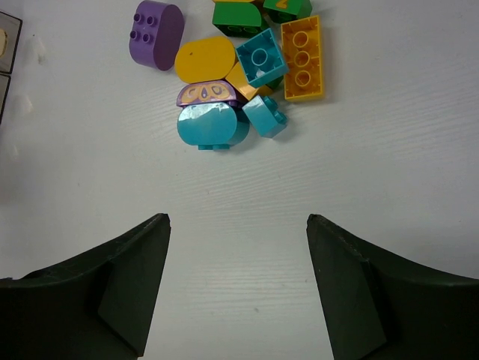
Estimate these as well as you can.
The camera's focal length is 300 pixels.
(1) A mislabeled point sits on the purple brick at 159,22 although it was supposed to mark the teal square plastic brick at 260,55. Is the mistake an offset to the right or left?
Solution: left
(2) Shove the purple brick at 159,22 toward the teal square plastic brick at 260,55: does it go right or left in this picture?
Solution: right
